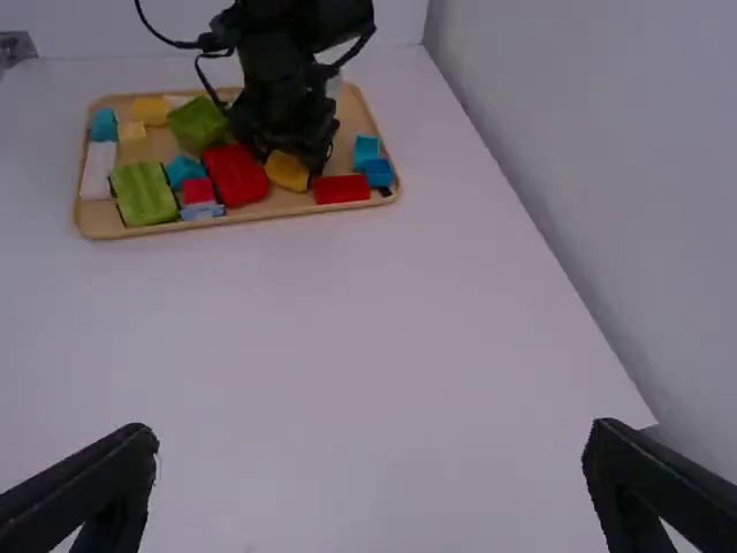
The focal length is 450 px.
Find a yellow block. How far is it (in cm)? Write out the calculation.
Position in the image: (288, 173)
Opposite edges: (266, 163), (308, 179)
Size in the image = sqrt((308 - 266)**2 + (179 - 163)**2) = 45 px
Physical size ~ 5.5 cm
Distance from the camera = focal length * physical size / size in the image = 450 * 5.5 / 45 = 55.0 cm
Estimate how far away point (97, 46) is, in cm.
68.9
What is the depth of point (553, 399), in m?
0.427
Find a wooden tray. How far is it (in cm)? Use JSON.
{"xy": [98, 219], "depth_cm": 49.6}
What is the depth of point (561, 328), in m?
0.477
